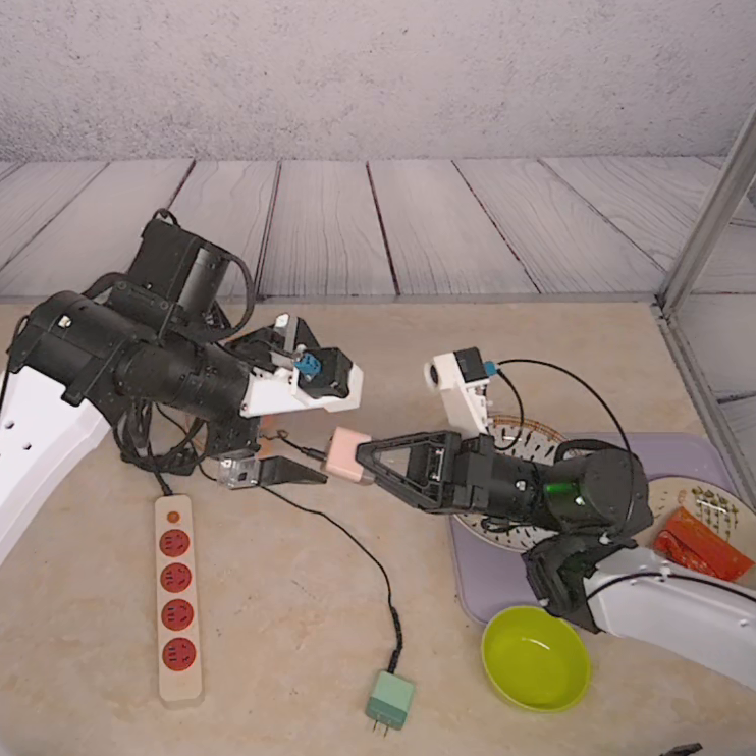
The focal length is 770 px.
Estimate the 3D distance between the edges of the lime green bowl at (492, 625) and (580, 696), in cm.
11.4
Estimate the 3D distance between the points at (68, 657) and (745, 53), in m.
1.099
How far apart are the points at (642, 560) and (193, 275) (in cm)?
42.4
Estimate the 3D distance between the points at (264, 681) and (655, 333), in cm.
80.1
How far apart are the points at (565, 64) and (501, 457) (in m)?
0.578
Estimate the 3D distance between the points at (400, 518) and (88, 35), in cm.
71.8
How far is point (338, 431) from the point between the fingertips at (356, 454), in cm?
2.5
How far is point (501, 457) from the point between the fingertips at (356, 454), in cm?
12.8
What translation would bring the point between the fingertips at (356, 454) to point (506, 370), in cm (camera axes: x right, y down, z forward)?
14.0, -7.1, 3.7
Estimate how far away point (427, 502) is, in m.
0.639
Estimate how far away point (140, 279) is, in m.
0.539
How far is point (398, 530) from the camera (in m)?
0.968
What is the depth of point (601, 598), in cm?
61.3
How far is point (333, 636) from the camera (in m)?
0.891
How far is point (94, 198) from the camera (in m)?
1.121
